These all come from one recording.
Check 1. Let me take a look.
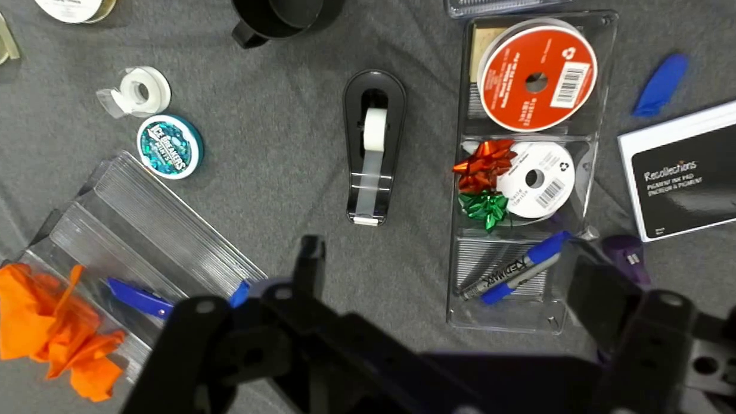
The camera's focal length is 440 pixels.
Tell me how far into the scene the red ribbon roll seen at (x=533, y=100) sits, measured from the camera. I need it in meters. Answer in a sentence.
The range from the camera to the red ribbon roll seen at (x=533, y=100) is 0.408 meters.
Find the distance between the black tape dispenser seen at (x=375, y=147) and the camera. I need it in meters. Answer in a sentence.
In camera coordinates, the black tape dispenser seen at (x=375, y=147) has a depth of 0.439 meters.
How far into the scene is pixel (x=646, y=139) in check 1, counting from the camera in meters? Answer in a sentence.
From the lens, pixel (x=646, y=139) in check 1 is about 0.451 meters away.
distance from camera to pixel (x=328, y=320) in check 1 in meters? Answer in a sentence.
In camera coordinates, pixel (x=328, y=320) in check 1 has a depth of 0.098 meters.
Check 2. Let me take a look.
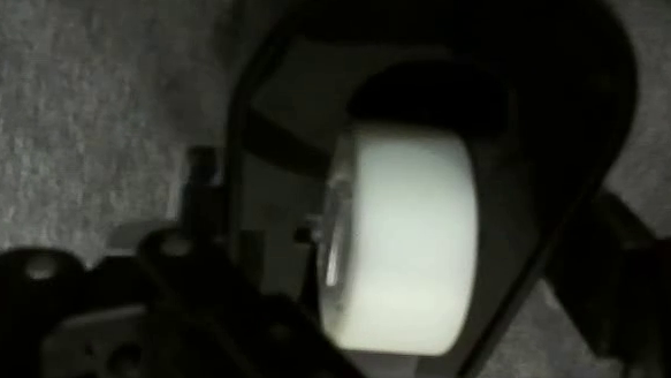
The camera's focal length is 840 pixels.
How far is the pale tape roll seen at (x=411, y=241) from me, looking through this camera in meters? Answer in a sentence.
The estimated depth of the pale tape roll seen at (x=411, y=241) from the camera is 0.142 meters.
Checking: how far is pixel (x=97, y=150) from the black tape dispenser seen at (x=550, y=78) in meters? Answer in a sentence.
As the crow flies, pixel (x=97, y=150) to the black tape dispenser seen at (x=550, y=78) is 0.113 meters.
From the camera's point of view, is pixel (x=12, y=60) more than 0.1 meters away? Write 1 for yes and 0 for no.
1
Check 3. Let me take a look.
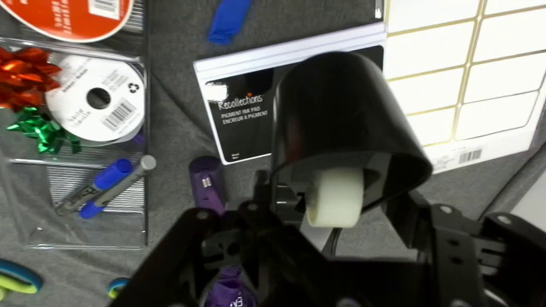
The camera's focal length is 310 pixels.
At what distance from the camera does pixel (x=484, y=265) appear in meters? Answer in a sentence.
The camera is separated from pixel (x=484, y=265) by 0.116 meters.
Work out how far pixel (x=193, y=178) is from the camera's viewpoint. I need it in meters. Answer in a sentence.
In camera coordinates, pixel (x=193, y=178) has a depth of 0.352 meters.
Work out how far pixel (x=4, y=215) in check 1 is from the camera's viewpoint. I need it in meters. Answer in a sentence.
Looking through the camera, pixel (x=4, y=215) in check 1 is about 0.625 meters away.
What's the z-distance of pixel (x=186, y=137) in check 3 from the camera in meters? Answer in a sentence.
Pixel (x=186, y=137) in check 3 sits 0.364 meters from the camera.
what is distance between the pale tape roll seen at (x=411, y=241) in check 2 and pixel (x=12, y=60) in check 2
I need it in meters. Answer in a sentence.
In the real scene, the pale tape roll seen at (x=411, y=241) in check 2 and pixel (x=12, y=60) in check 2 are separated by 0.103 meters, point to point.
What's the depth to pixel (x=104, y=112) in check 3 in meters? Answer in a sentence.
Pixel (x=104, y=112) in check 3 lies at roughly 0.298 meters from the camera.
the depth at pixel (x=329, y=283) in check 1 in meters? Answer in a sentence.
Pixel (x=329, y=283) in check 1 has a depth from the camera of 0.587 meters.
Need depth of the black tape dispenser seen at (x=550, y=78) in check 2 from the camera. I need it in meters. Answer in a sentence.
The distance between the lens and the black tape dispenser seen at (x=550, y=78) in check 2 is 0.130 meters.
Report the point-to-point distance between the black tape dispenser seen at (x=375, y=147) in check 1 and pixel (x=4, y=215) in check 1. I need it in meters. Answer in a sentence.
Going straight from the black tape dispenser seen at (x=375, y=147) in check 1 to pixel (x=4, y=215) in check 1 covers 0.567 meters.
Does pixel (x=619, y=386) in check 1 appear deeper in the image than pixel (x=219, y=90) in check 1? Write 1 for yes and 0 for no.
0
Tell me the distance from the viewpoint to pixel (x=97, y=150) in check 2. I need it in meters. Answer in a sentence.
Pixel (x=97, y=150) in check 2 sits 0.199 meters from the camera.
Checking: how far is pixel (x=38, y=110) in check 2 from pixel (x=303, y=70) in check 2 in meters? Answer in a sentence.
As the crow flies, pixel (x=38, y=110) in check 2 to pixel (x=303, y=70) in check 2 is 0.091 meters.
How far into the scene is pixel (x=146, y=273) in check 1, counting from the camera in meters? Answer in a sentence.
The distance from the camera to pixel (x=146, y=273) in check 1 comes out to 0.622 meters.
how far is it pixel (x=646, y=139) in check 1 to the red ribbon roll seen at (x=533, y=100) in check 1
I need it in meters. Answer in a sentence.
Pixel (x=646, y=139) in check 1 and the red ribbon roll seen at (x=533, y=100) in check 1 sit about 0.141 meters from each other.
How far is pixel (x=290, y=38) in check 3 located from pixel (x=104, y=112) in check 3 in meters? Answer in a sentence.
As the crow flies, pixel (x=290, y=38) in check 3 to pixel (x=104, y=112) in check 3 is 0.196 meters.
